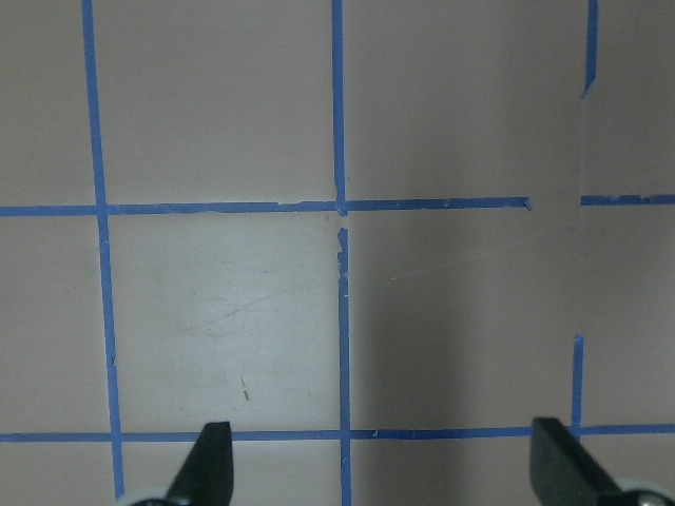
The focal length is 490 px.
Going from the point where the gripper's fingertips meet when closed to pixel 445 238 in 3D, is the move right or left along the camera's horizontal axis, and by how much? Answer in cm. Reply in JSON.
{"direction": "right", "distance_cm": 9.2}

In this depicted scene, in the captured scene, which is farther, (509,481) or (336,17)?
(509,481)

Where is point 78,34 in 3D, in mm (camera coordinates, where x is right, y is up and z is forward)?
(-251, 212, 468)

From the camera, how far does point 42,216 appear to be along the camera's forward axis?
19.20 inches

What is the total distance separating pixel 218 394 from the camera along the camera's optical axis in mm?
507

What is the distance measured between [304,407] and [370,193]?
0.231m

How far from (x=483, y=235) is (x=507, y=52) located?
176 mm

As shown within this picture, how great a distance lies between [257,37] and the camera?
1.533 ft

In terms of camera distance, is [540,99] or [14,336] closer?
[540,99]

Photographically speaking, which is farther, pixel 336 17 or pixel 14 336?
pixel 14 336

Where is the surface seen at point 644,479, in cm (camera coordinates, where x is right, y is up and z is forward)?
(32.2, -23.7, 51.3)

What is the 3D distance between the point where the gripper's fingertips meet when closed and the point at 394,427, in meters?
0.373

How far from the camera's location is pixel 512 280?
1.610 ft

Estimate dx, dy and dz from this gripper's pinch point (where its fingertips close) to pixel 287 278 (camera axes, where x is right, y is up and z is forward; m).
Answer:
(-0.066, 0.033, 0.333)

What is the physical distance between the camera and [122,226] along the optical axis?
0.489 meters

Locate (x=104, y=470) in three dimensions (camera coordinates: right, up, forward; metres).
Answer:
(-0.250, -0.229, 0.518)

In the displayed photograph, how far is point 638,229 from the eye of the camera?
48.4 centimetres

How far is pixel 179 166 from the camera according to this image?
0.481 meters

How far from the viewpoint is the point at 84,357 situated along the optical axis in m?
0.504

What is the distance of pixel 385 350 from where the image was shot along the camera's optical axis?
0.500 metres

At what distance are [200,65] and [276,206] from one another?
5.99 inches

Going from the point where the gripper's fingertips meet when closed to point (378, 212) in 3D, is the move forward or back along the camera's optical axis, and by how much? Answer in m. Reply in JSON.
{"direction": "forward", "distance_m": 0.324}

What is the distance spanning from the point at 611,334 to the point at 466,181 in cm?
21.5

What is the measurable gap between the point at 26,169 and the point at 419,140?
0.388 meters

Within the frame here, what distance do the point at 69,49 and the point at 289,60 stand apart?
0.213 m
